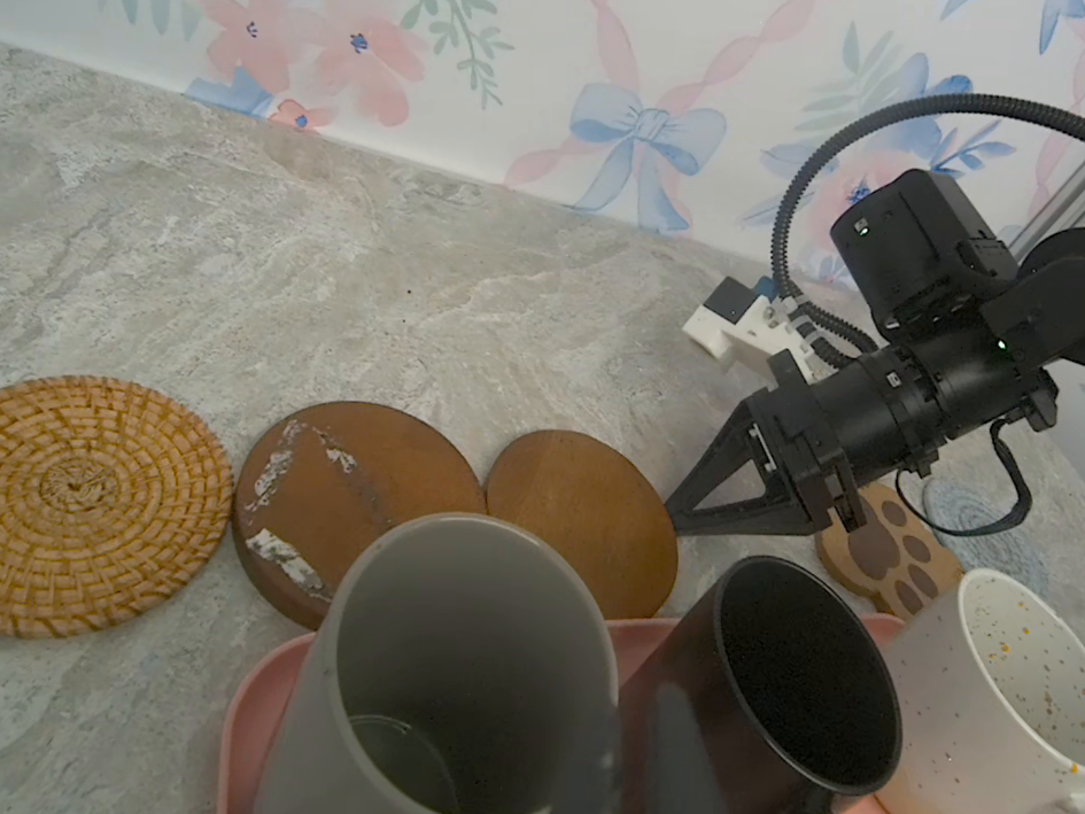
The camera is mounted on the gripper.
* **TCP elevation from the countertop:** 215 millimetres
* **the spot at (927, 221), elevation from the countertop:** 192 millimetres
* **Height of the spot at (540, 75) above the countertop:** 79 millimetres
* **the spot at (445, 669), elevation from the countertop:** 49 millimetres
